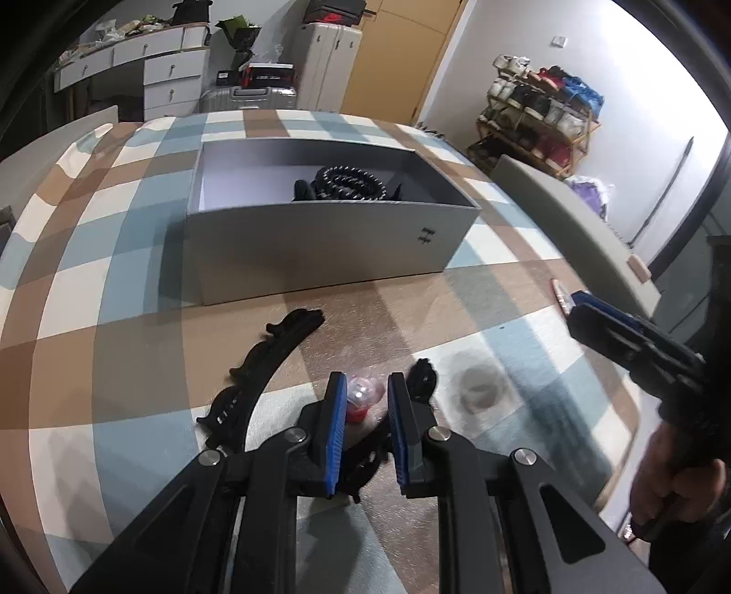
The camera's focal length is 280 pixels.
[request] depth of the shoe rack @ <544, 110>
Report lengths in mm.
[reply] Around 942 mm.
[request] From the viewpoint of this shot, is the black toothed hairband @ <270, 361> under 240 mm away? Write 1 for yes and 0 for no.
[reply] 1
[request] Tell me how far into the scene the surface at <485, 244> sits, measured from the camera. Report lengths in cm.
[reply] Around 27.8 cm.
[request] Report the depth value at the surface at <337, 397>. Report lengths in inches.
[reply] Around 3.9 in.
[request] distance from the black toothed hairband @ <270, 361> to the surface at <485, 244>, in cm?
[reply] Around 24.8 cm.
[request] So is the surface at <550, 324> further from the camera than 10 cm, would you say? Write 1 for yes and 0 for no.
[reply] 1
